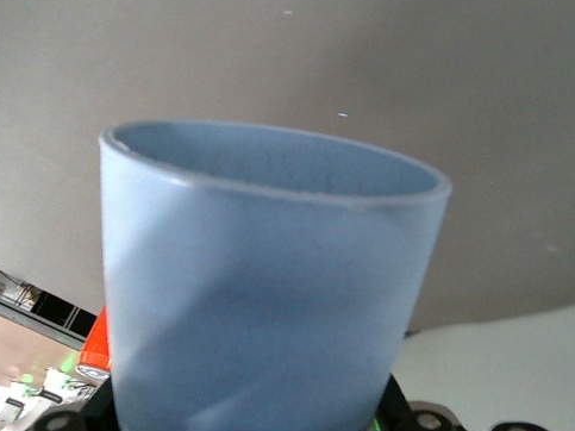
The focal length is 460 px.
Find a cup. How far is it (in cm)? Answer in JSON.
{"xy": [267, 249], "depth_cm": 7.6}
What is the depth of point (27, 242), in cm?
107.3
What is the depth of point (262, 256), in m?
0.077
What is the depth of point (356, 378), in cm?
9.8
